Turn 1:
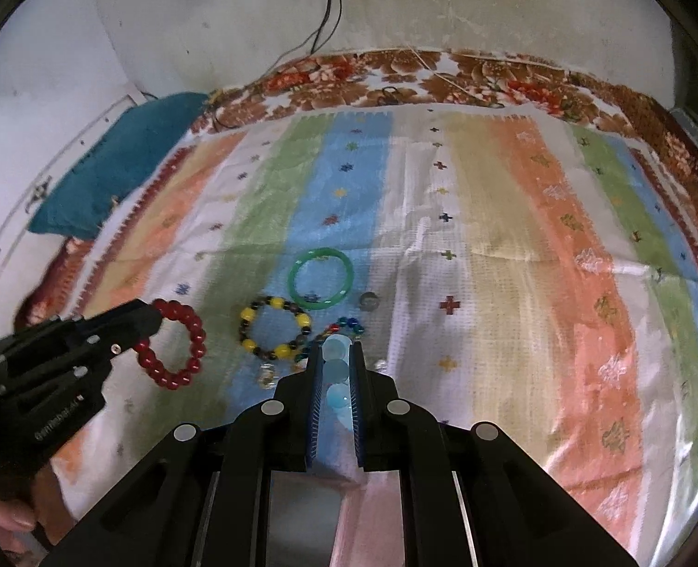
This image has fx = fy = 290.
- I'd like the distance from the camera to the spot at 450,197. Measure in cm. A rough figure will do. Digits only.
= 34
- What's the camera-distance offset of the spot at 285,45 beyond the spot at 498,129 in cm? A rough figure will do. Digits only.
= 21
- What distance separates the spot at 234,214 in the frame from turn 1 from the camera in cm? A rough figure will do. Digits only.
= 41
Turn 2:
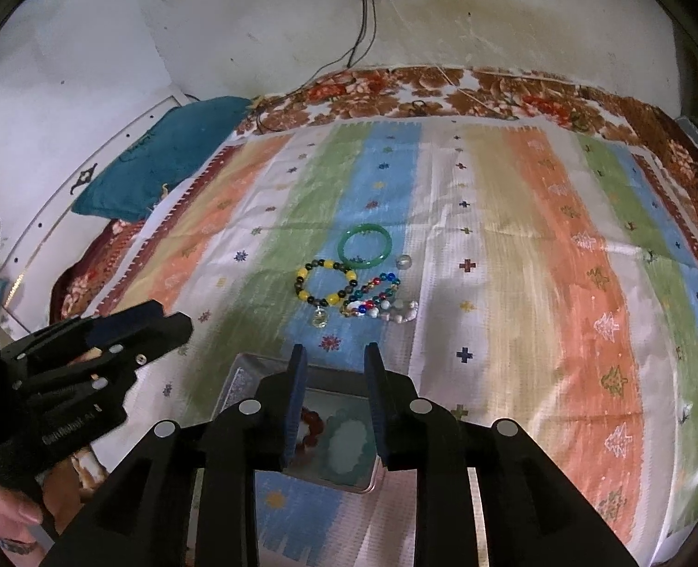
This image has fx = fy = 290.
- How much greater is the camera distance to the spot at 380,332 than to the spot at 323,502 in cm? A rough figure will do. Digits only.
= 10
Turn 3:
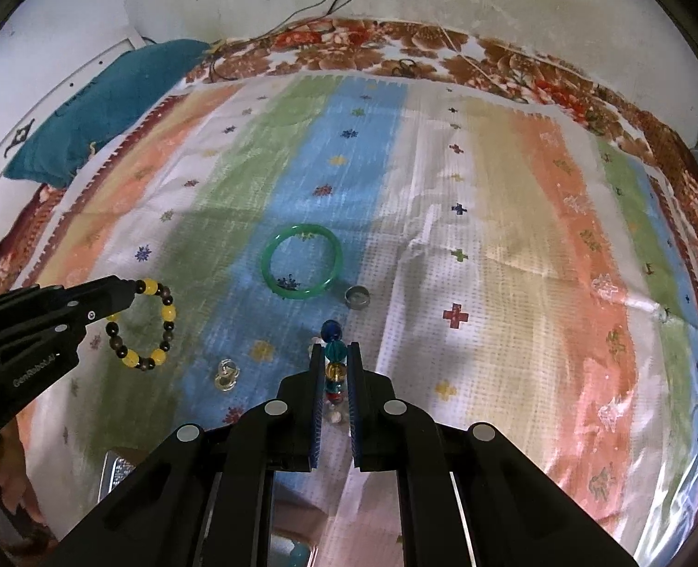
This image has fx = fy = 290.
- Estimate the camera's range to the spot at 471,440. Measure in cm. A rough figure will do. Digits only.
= 6
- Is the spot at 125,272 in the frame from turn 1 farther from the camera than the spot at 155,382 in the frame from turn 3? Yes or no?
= yes
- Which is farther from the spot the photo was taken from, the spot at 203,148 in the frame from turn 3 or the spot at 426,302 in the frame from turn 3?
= spot at 203,148 in the frame from turn 3
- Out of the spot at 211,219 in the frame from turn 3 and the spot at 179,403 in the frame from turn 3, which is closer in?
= spot at 179,403 in the frame from turn 3
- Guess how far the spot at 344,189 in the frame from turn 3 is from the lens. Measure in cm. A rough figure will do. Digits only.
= 29
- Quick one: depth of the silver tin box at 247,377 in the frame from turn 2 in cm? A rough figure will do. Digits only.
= 25
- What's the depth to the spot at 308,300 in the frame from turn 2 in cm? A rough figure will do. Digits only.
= 35
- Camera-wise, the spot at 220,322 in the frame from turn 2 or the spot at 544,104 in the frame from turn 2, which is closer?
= spot at 220,322 in the frame from turn 2
